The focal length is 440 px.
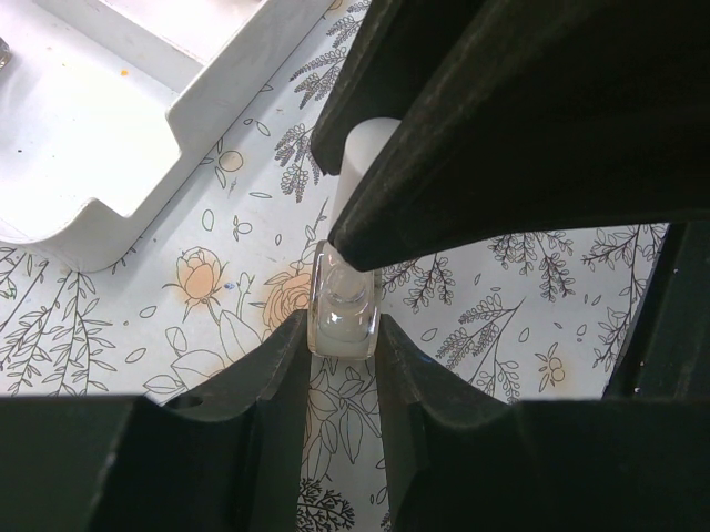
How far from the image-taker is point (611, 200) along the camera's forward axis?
68 mm

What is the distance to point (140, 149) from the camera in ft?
0.542

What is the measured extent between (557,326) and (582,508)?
0.496 feet

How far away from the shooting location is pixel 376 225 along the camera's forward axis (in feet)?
0.224

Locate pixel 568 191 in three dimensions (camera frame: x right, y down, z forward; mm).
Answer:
(35, -12, 68)

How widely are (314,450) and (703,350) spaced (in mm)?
156

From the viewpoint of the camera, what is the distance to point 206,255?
0.160 metres

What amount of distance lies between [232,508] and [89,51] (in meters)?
0.187

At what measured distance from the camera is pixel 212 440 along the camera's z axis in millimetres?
45

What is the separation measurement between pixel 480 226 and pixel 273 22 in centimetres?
12.6

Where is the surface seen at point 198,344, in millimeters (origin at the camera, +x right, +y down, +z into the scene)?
(-52, 26, 152)

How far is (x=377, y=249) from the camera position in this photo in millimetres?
75

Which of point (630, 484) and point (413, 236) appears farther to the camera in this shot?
point (413, 236)

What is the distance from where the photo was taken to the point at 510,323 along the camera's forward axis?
16.4cm

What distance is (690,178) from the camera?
6.4 centimetres

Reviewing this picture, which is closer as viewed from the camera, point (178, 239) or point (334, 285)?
point (334, 285)

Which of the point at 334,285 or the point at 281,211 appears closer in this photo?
the point at 334,285
